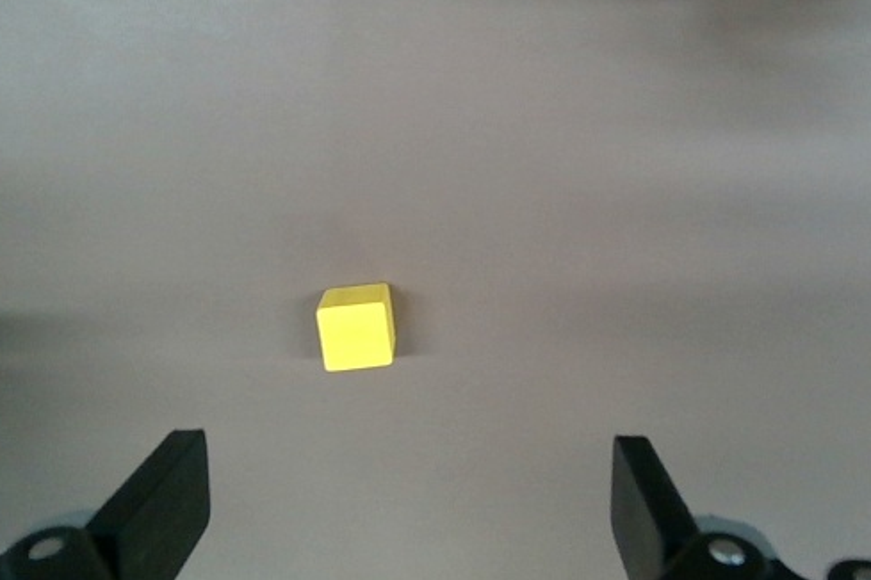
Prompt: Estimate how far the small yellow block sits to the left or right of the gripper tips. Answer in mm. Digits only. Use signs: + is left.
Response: 64

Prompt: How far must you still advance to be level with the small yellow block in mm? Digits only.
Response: 329

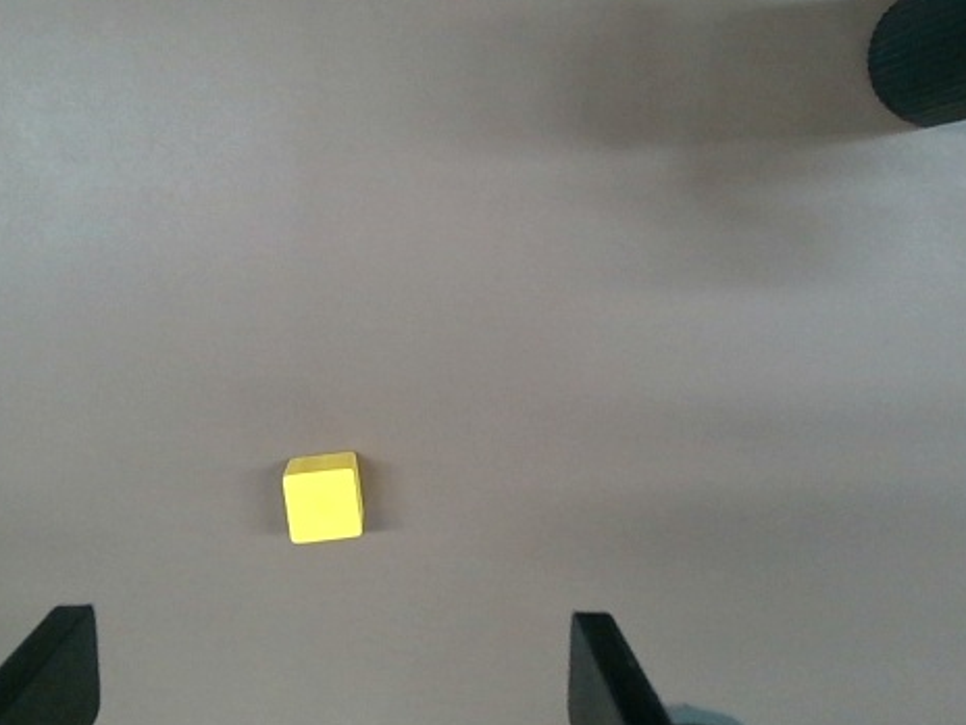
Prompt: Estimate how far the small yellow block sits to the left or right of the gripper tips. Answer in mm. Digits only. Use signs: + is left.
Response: 35

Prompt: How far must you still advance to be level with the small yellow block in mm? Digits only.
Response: 382

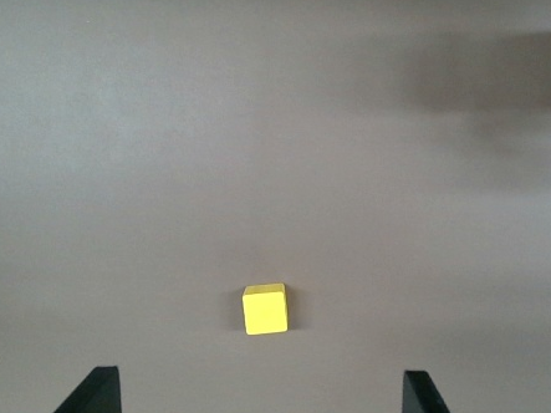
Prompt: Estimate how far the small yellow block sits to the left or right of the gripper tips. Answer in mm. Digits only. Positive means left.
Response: 27

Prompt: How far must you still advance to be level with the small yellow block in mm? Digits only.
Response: 403

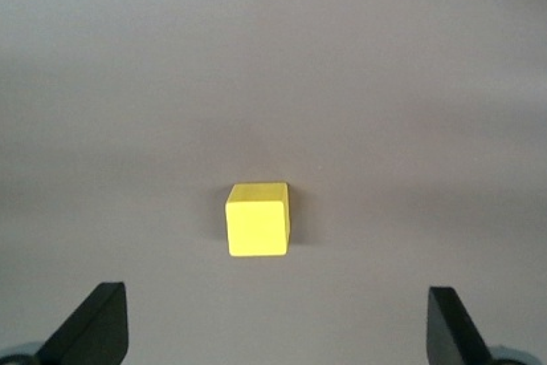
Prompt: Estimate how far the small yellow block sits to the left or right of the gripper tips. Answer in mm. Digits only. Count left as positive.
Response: 36

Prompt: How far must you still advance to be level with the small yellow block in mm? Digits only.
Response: 263

